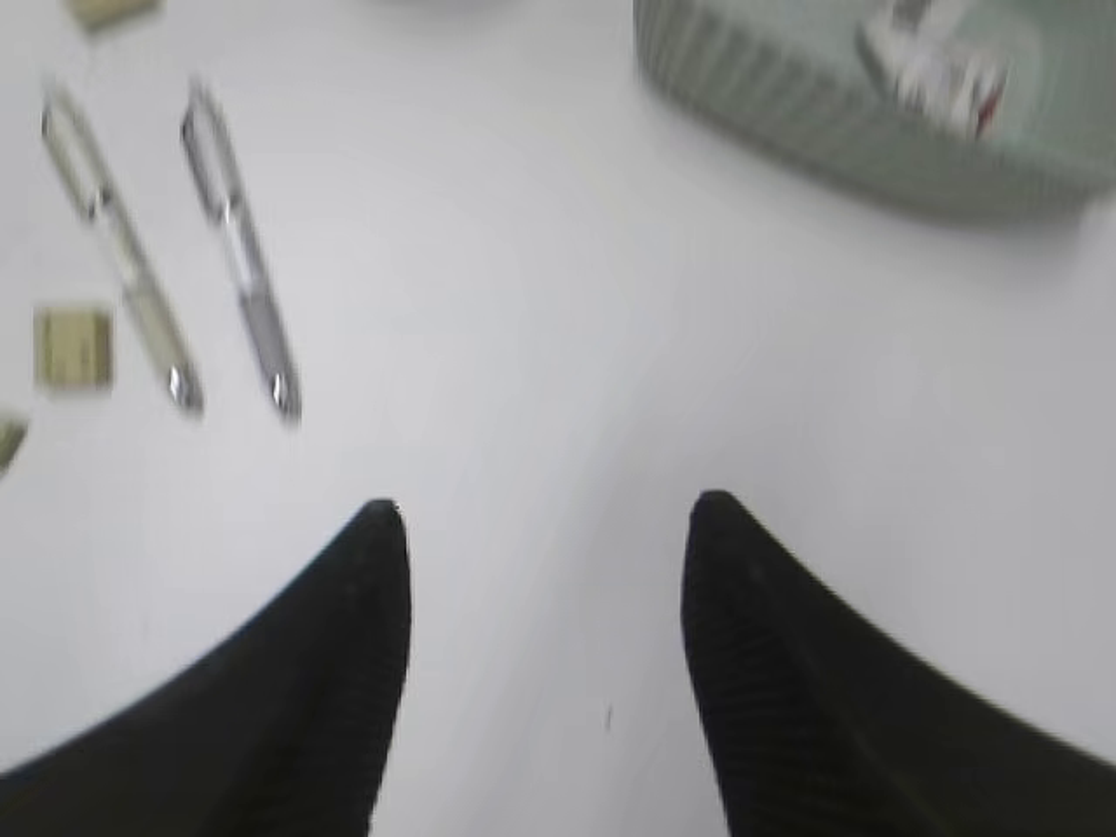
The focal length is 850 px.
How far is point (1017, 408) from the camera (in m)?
0.360
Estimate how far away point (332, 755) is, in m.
0.079
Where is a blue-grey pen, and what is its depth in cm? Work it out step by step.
Pixel: (206, 140)
Edges: (192, 89), (286, 419)
Span in pixels = sqrt((286 - 192)^2 + (419 - 89)^2) = 343 px
Actual span: about 13.0 cm
Depth = focal length * actual span / span in pixels = 850 * 13.0 / 343 = 32.2 cm
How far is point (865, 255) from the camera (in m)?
0.359
